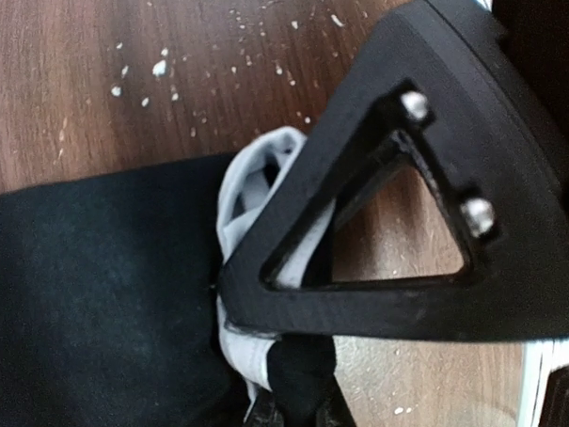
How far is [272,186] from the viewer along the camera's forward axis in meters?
0.085

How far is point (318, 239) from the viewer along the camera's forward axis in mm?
74

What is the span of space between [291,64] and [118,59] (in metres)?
0.060

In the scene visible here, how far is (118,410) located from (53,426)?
0.024 metres

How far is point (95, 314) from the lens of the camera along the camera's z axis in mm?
75

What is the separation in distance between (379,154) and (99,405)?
10.6 cm

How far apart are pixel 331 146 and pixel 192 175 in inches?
1.82

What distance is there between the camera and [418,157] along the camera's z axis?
0.196ft

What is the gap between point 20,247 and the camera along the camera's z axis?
0.068 m

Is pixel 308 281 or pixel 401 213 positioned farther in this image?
pixel 401 213

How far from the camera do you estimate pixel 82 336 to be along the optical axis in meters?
0.073

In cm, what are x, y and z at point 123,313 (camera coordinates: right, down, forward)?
(-4.6, 2.8, 7.9)

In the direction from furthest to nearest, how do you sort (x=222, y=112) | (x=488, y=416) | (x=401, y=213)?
(x=488, y=416), (x=401, y=213), (x=222, y=112)

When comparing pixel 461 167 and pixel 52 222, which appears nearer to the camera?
pixel 461 167

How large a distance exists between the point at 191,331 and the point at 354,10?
0.467 ft

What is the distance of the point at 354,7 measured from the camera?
4.74 inches

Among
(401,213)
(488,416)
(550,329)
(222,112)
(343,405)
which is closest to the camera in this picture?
(550,329)

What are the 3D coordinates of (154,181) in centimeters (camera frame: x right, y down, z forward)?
(-3.7, -0.9, 8.6)

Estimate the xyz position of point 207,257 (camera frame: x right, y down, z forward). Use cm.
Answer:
(-2.2, 1.3, 9.0)

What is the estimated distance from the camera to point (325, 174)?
0.063m

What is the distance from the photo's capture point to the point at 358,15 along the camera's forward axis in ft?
0.397

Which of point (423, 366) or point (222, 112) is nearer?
point (222, 112)
